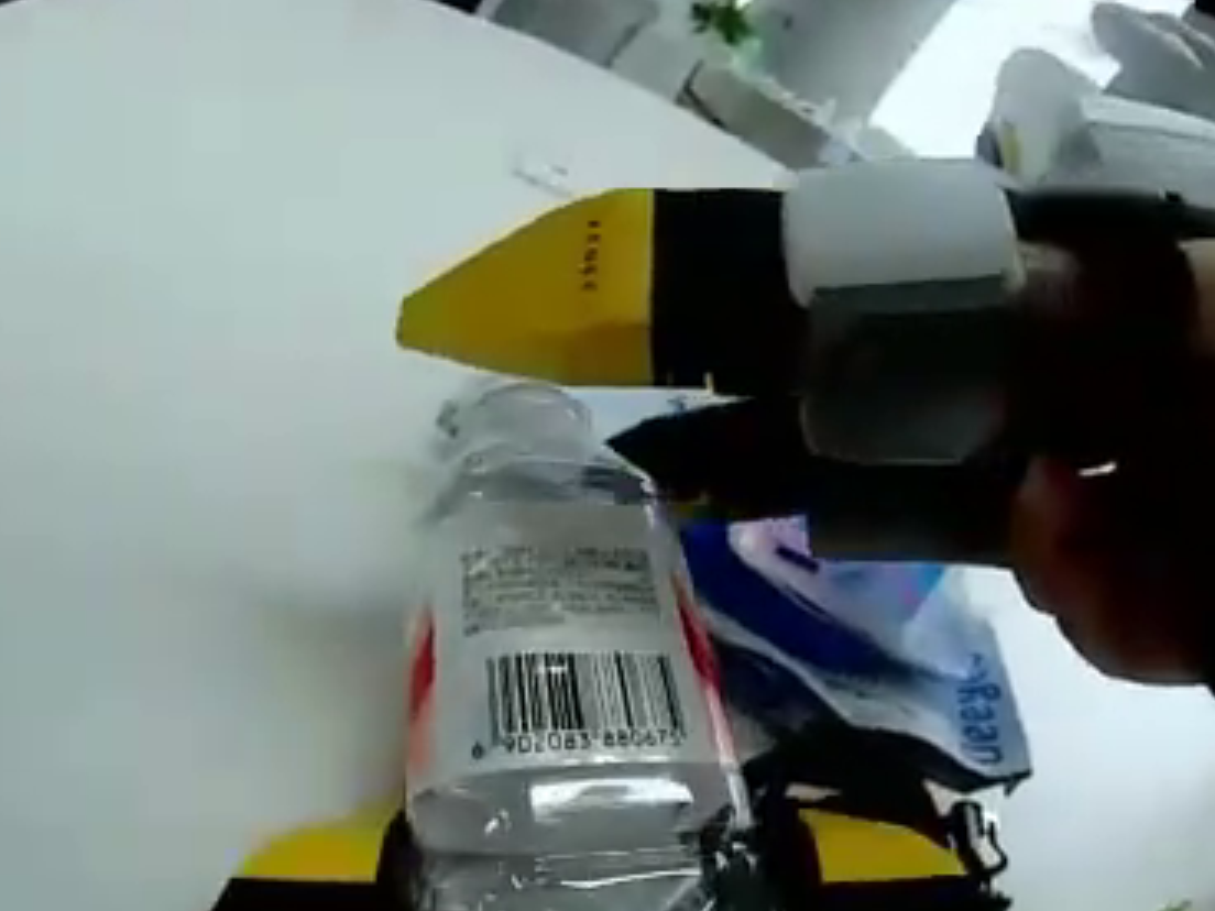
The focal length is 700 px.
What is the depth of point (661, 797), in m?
0.095
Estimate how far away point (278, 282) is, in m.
0.215
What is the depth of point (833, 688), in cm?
19.1
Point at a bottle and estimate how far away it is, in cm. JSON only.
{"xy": [569, 727], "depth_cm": 9.5}
